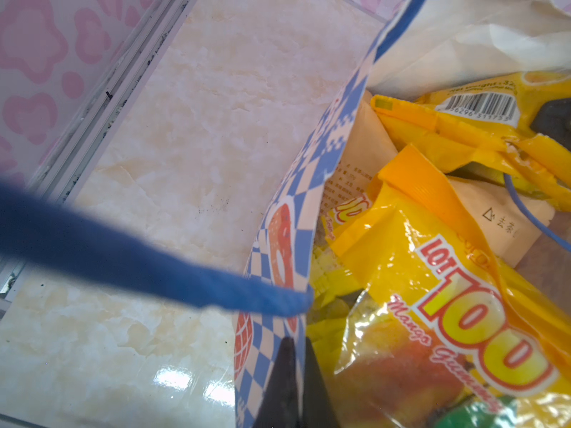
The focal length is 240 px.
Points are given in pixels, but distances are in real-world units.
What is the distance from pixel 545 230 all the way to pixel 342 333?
0.15m

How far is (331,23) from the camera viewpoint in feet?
1.44

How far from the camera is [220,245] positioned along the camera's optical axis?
326 mm

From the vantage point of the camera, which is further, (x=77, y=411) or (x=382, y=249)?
(x=77, y=411)

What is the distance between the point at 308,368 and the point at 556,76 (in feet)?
0.66

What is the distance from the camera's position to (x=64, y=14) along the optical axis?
307 millimetres

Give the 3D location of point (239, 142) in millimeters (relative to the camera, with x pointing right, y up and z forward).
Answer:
(-68, 100, 360)

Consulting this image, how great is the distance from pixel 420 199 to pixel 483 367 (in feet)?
0.22

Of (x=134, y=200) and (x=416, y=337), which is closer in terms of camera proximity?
(x=416, y=337)

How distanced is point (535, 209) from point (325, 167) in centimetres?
17.1

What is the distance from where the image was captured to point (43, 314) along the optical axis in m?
0.28

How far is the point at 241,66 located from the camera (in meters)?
0.39

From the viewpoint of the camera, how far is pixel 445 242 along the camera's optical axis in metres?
0.10

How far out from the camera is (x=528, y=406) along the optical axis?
0.09 metres

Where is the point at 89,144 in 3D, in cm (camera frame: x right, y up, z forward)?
(-27.8, 9.3, 35.1)

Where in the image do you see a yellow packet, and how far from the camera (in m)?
(479, 126), 0.143 m

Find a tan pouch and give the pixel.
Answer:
(364, 148)

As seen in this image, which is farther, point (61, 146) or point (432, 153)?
point (61, 146)

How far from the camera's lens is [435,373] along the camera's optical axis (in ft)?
0.32
